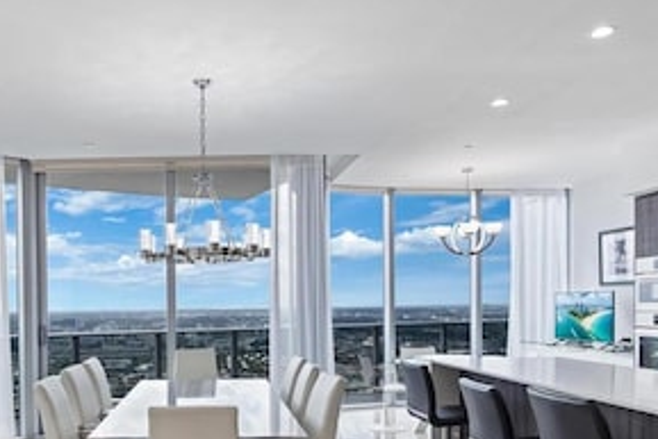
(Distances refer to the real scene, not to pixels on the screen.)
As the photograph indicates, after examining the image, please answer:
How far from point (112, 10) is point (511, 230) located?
21.9 feet

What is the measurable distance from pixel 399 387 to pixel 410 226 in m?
2.31

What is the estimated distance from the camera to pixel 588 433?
2.77m

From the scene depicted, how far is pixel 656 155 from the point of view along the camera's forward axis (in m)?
6.13

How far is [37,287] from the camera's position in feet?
19.8

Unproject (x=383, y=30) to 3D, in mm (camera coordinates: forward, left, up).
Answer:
(3563, -232, 956)

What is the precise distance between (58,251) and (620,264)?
20.0ft

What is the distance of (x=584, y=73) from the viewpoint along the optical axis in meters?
4.51

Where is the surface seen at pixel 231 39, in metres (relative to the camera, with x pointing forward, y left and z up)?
(3.49, 0.56, 0.95)

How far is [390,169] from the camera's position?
23.2 feet

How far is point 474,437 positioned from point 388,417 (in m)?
2.96

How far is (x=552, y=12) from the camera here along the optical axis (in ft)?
11.6

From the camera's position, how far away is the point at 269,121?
5.10 metres

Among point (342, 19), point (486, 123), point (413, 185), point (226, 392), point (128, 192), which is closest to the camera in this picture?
point (342, 19)

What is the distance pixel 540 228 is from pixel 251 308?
13.3 ft

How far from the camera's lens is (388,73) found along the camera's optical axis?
4.21 meters

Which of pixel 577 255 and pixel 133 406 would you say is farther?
pixel 577 255

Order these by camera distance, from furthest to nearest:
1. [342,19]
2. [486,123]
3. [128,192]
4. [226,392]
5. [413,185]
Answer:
[413,185]
[128,192]
[486,123]
[226,392]
[342,19]

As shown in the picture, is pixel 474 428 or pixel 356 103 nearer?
pixel 474 428

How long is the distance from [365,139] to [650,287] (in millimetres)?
2776

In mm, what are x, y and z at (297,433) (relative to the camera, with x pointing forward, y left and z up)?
(3104, 170, -1099)

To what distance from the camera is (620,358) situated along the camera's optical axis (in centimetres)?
718

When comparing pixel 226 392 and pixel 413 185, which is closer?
pixel 226 392
